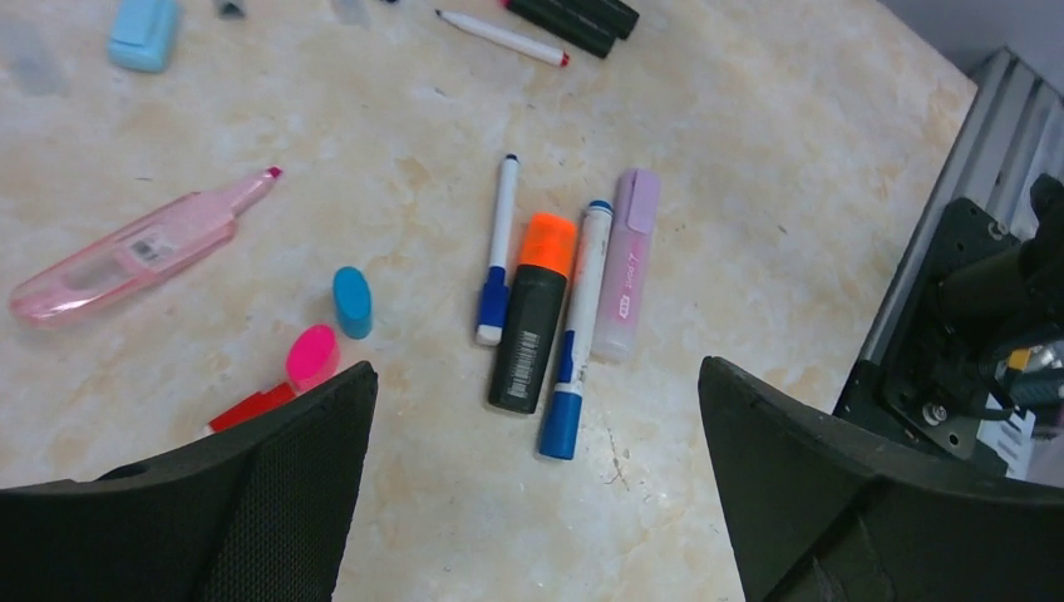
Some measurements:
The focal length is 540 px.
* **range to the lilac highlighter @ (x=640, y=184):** 12 inches
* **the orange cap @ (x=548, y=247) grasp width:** 1 inch
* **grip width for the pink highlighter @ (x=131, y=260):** 1 inch
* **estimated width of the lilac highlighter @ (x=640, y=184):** 1 inch
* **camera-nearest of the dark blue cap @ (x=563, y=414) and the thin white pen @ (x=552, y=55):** the dark blue cap
